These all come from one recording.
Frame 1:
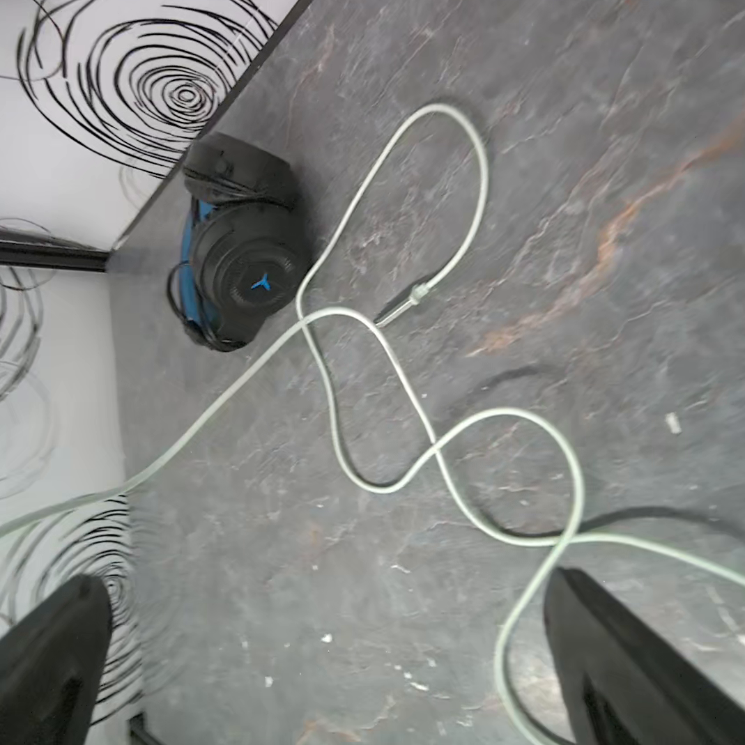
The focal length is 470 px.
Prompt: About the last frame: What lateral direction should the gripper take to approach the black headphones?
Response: left

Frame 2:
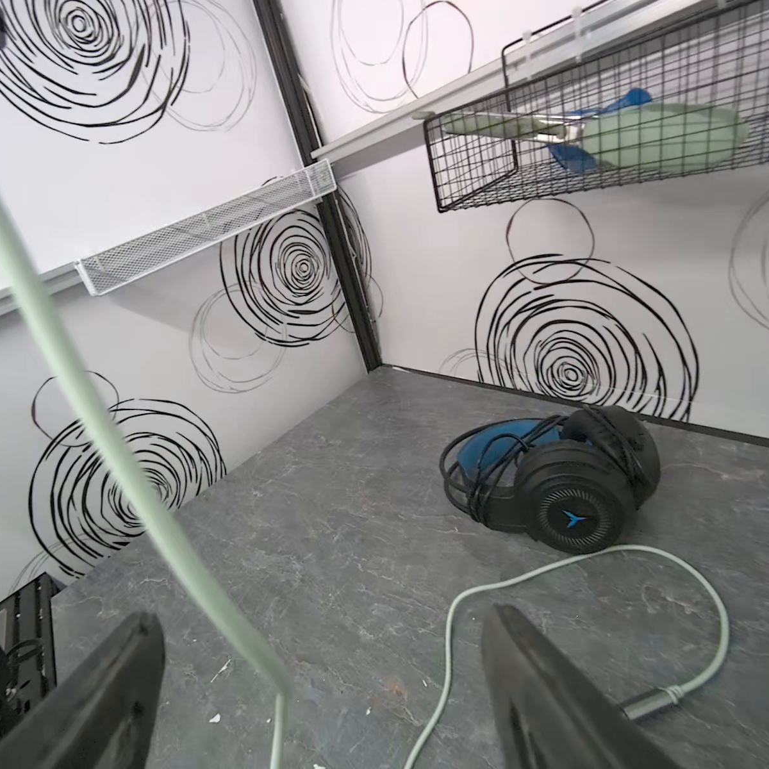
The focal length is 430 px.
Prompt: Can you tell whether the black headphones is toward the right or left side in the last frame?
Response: right

